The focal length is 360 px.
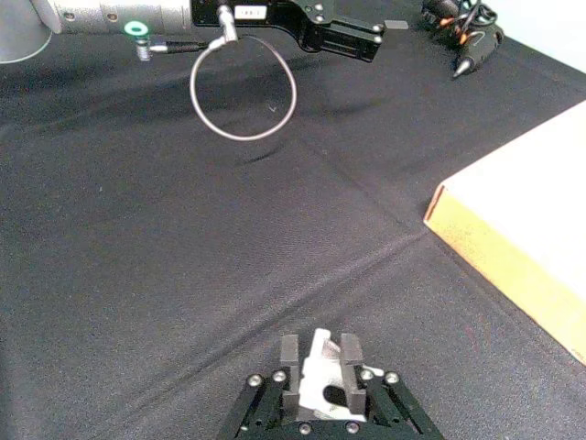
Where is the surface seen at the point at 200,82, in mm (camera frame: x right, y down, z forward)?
(-94, -142, 366)

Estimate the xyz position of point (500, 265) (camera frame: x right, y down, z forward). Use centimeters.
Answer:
(12.9, 2.8, 22.2)

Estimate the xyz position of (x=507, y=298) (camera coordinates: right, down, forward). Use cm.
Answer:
(13.7, 4.9, 22.7)

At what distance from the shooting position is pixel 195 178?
0.930 ft

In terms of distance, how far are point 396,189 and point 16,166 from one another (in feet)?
0.985

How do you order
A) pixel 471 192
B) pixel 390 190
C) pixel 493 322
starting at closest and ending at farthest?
1. pixel 493 322
2. pixel 471 192
3. pixel 390 190

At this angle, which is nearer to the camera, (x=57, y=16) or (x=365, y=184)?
(x=57, y=16)

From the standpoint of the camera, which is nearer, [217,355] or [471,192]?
[217,355]

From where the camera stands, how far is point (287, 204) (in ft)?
0.887

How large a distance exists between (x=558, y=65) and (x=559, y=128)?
7.81 inches

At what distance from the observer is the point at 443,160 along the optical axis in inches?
12.17

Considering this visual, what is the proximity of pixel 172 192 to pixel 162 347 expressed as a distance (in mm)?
118

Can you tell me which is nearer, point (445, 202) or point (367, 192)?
point (445, 202)

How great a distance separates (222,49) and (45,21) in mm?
219

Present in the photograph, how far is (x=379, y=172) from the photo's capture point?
296mm

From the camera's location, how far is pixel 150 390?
0.187m

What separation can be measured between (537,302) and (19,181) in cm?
36.7

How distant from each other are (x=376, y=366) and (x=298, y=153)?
7.07 inches

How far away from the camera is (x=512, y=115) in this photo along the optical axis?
0.357 metres

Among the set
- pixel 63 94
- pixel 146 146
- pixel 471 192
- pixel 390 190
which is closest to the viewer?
pixel 471 192

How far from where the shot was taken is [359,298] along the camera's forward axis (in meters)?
0.224

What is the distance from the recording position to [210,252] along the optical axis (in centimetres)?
24.1

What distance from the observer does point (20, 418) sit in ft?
0.583
